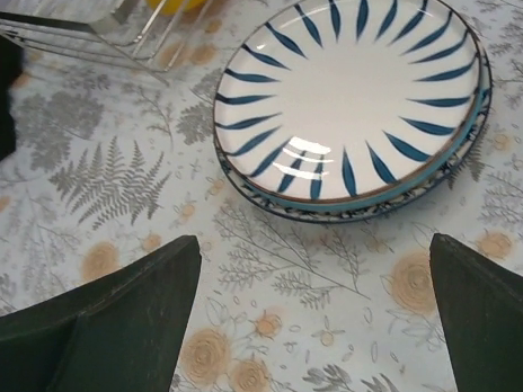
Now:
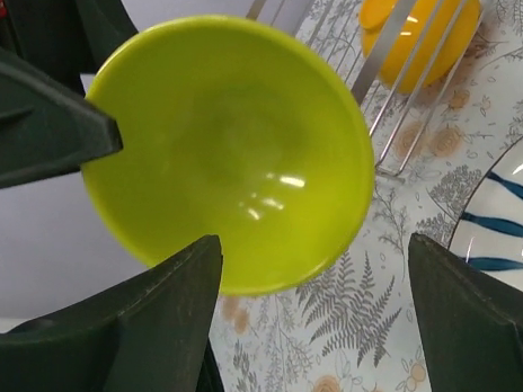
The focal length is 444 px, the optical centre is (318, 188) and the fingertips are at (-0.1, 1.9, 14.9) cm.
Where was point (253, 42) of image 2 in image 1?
out of view
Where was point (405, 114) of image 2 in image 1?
[167, 35]
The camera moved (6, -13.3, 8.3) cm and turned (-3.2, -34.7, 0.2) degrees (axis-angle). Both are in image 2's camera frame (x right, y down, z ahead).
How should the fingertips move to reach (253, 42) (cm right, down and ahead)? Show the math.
Same point in image 1: out of view, so can't triangulate
Estimated depth: about 15.9 cm
Right of the camera = (x - centre x) * depth / focal length = (253 - 318) * 15.9 / 444 = -2.3 cm
Down from the camera = (y - centre y) * depth / focal length = (42 - 188) * 15.9 / 444 = -5.2 cm
From the fingertips = (right, down, depth) - fingertips = (-2.3, -5.2, 15.9) - (-0.1, 1.9, 14.9) = (-2.2, -7.1, 1.0) cm
Would closing now pinch that exact spot? no
